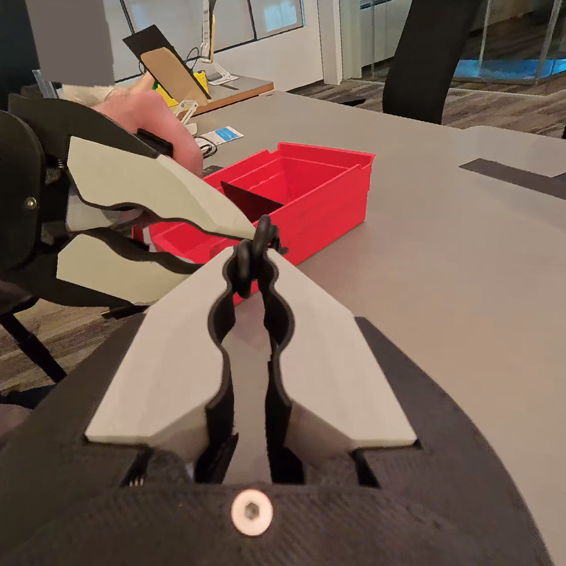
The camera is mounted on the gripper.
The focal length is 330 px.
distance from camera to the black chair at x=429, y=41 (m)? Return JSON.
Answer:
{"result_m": 1.128}
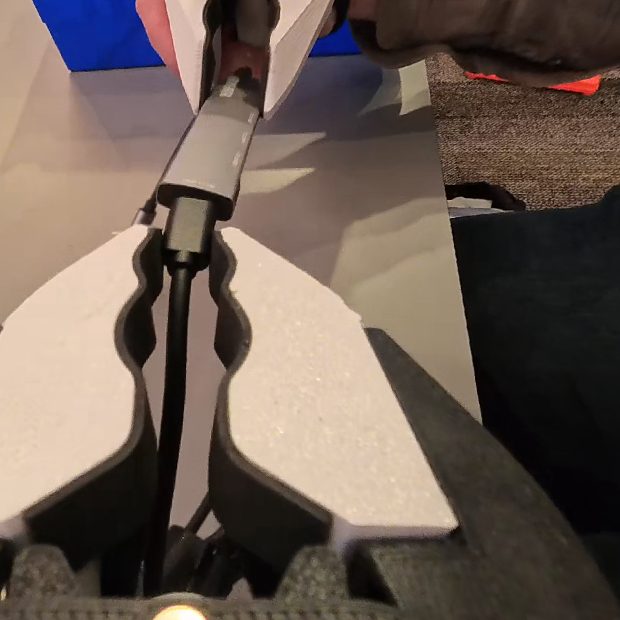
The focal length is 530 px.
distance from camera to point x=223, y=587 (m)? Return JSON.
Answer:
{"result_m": 0.239}
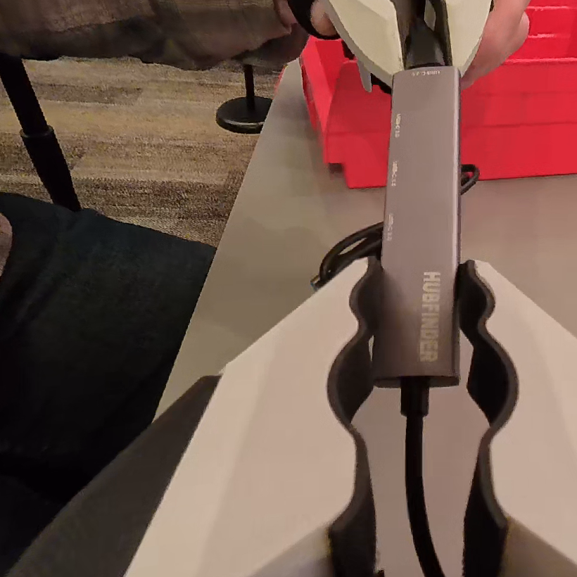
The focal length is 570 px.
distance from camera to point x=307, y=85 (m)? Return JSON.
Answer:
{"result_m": 0.513}
